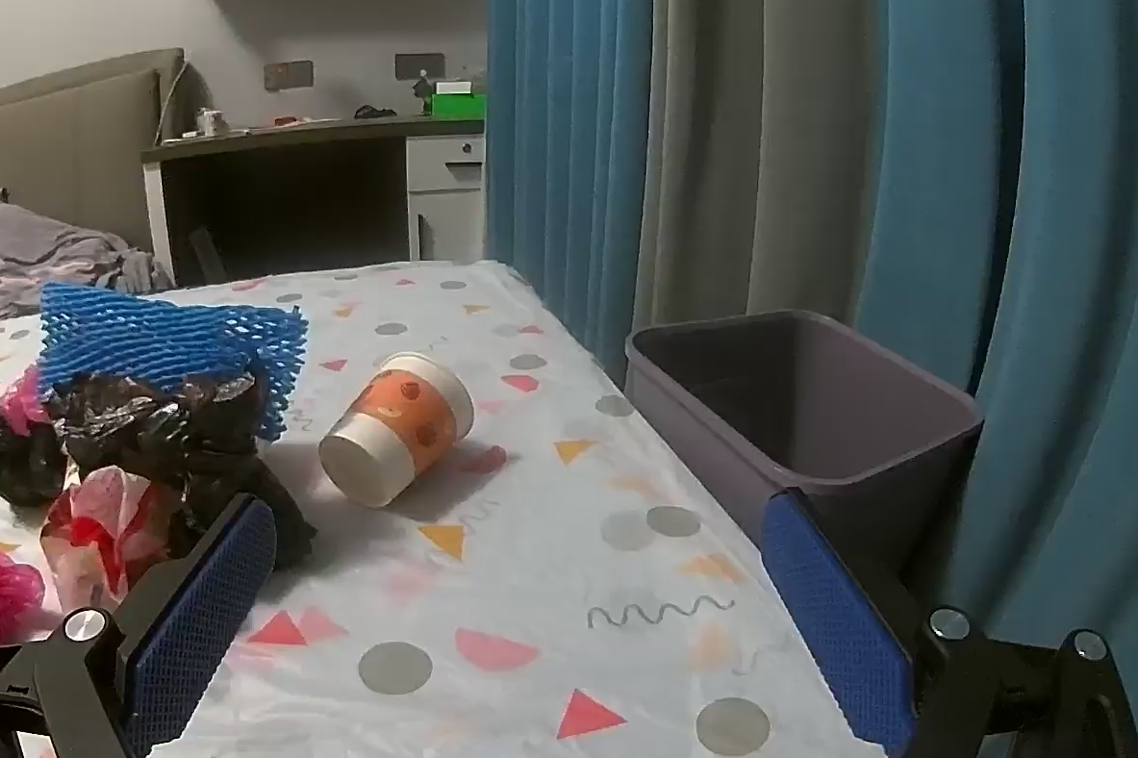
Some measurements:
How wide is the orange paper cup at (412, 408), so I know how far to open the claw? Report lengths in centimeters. 5.9
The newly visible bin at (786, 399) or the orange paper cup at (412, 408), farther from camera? newly visible bin
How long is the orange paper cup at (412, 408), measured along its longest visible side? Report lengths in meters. 0.099
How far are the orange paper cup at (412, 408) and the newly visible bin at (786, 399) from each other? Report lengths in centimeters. 38.2
